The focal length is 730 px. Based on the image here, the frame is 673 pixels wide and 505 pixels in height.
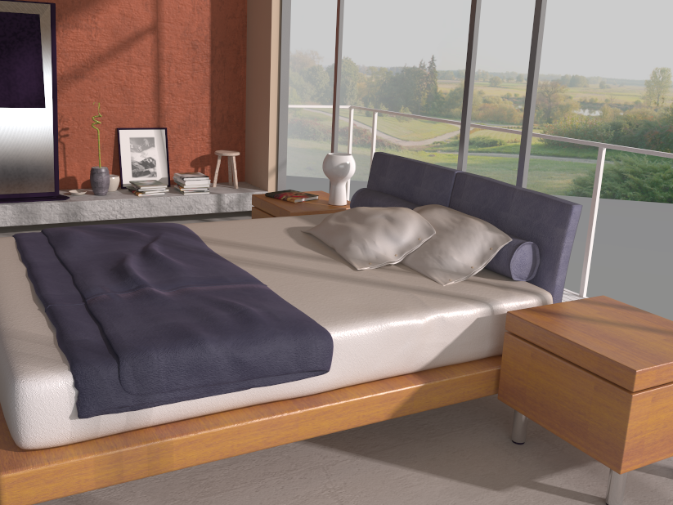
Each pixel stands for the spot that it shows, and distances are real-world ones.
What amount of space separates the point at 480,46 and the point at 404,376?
2092cm

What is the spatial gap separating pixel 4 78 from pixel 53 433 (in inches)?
171

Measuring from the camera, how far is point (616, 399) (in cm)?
248

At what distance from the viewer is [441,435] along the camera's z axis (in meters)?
3.06

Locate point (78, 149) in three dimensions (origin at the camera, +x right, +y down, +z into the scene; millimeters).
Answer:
(-2322, -923, 6517)

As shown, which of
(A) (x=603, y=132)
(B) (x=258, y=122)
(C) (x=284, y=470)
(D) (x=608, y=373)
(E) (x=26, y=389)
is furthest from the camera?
(A) (x=603, y=132)

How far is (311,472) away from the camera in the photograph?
9.02 ft

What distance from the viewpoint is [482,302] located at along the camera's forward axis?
119 inches

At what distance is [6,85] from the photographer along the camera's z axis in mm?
5721

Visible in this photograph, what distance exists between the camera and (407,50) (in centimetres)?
2265

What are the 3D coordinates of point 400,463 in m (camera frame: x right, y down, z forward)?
(0.25, 0.82, 2.84)

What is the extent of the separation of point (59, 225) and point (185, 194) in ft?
3.65

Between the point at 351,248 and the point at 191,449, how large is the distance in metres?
1.43

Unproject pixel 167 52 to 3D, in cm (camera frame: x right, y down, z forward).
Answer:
(-156, -185, 668)

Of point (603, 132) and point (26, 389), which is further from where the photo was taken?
point (603, 132)

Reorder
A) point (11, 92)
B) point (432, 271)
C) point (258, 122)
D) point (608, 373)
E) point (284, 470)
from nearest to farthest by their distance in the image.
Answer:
1. point (608, 373)
2. point (284, 470)
3. point (432, 271)
4. point (11, 92)
5. point (258, 122)

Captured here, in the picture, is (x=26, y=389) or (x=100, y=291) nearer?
(x=26, y=389)

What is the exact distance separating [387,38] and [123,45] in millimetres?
17267

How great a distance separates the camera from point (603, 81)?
21.8 meters

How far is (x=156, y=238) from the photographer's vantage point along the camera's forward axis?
3657mm

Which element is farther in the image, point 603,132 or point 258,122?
point 603,132

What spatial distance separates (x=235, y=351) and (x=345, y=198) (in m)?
2.58

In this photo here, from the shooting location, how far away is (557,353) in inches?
106
